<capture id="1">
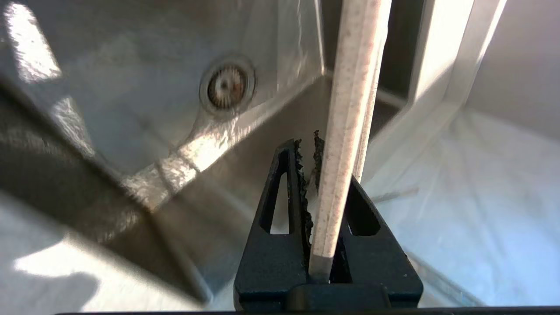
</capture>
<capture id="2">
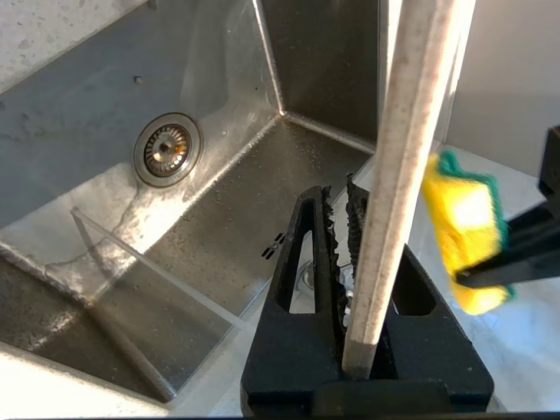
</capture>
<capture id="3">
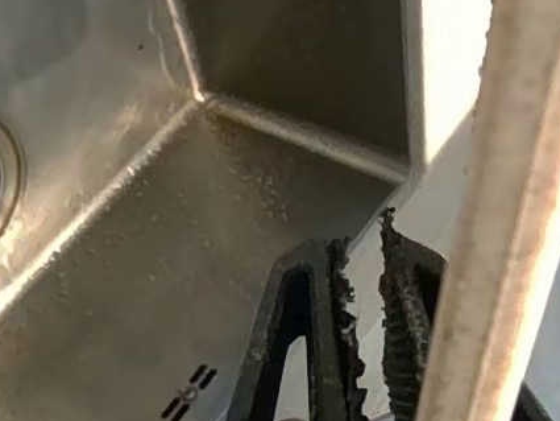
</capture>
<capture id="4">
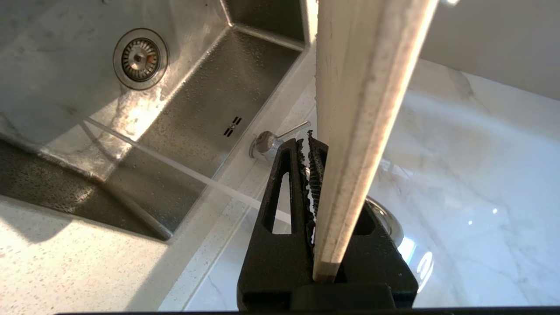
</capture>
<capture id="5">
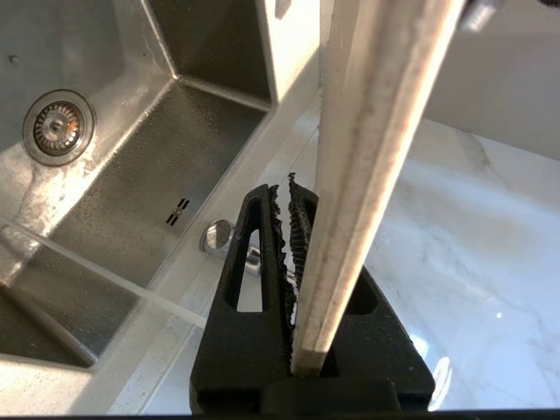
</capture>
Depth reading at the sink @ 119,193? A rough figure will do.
~24 inches.

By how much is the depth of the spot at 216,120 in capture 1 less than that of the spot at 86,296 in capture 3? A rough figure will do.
5 inches.

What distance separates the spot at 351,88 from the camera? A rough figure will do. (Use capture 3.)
~26 inches.

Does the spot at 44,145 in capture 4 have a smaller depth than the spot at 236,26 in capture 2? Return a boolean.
True

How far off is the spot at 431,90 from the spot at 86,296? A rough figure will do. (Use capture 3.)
~12 inches.

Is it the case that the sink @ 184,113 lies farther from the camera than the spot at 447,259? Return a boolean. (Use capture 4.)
True

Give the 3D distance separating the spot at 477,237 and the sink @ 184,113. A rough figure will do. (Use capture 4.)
~25 inches.

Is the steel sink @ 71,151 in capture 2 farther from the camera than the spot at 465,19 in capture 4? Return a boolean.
False

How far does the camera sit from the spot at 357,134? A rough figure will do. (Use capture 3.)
~27 inches.

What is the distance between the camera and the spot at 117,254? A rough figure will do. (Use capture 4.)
~15 inches.

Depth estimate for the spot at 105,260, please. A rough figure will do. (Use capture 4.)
~15 inches.

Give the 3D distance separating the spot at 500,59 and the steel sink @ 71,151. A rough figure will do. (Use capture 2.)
~25 inches.

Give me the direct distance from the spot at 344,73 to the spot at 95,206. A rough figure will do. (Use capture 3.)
~9 inches.

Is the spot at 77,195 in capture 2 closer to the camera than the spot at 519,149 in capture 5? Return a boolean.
True

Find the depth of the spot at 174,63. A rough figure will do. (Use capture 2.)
~20 inches.

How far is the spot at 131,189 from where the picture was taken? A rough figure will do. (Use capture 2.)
~22 inches.

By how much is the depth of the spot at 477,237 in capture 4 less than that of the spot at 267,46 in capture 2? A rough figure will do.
4 inches.

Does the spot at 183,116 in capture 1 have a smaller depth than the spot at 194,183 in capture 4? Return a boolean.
True

